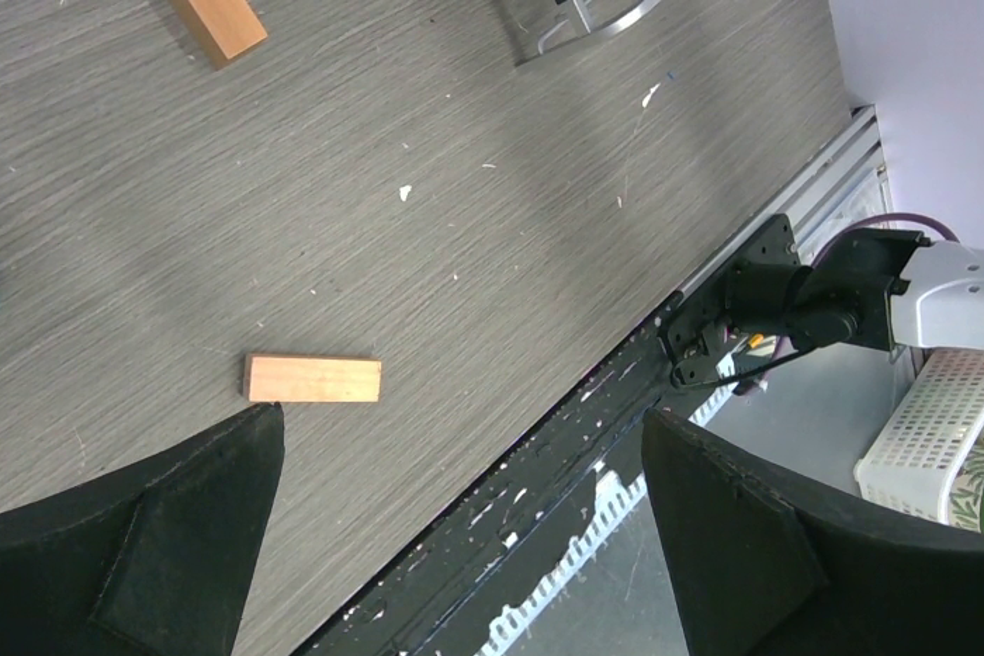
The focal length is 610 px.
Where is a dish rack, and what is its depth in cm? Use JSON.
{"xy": [907, 469], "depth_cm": 67.8}
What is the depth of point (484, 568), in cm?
43.6
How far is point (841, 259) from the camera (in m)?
0.454
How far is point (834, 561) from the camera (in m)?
0.071
